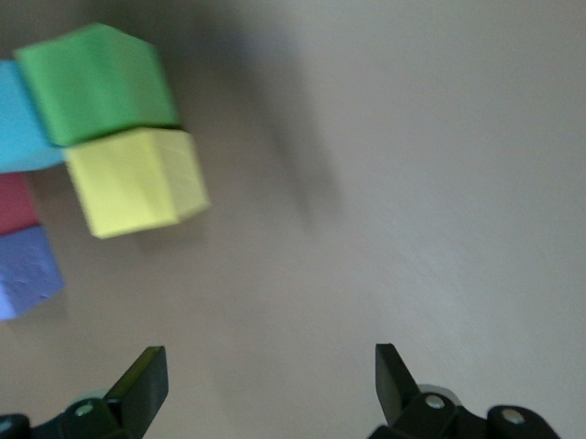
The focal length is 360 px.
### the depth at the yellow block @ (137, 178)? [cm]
22.0 cm.

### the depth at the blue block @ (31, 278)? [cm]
28.9 cm.

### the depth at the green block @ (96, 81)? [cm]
21.8 cm.

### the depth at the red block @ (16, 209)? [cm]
28.9 cm.

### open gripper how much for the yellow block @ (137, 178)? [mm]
Probably around 62 mm.

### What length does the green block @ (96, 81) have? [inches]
close to 3.5 in

